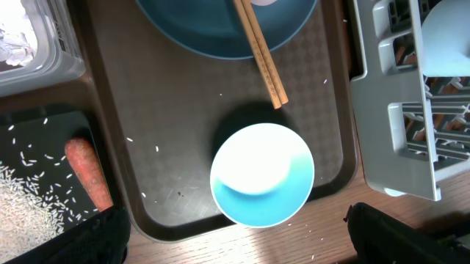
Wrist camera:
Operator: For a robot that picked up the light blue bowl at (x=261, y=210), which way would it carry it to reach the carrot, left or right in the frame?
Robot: left
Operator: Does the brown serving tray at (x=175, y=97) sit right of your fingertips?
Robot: nope
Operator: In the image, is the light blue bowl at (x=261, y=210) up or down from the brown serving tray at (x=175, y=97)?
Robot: down
